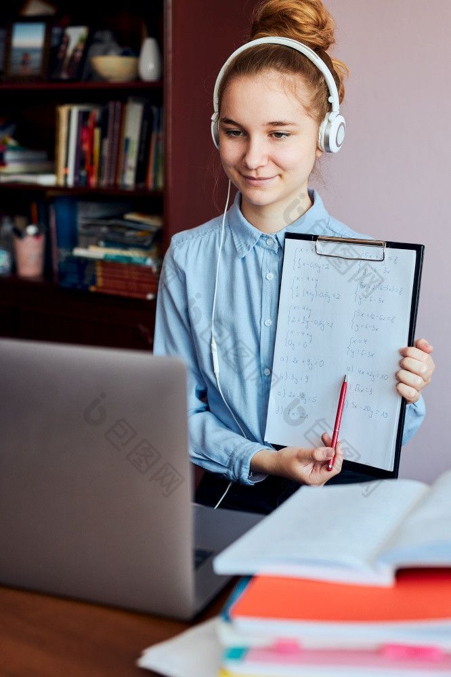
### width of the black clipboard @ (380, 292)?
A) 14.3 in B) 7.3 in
B

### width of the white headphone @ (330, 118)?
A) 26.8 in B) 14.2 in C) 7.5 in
C

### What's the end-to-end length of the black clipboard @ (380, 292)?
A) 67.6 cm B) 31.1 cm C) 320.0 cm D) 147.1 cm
B

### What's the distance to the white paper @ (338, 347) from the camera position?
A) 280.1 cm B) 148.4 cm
B

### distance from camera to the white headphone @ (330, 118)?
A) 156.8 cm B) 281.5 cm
A

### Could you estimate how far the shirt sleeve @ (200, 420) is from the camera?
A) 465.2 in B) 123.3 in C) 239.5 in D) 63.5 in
D

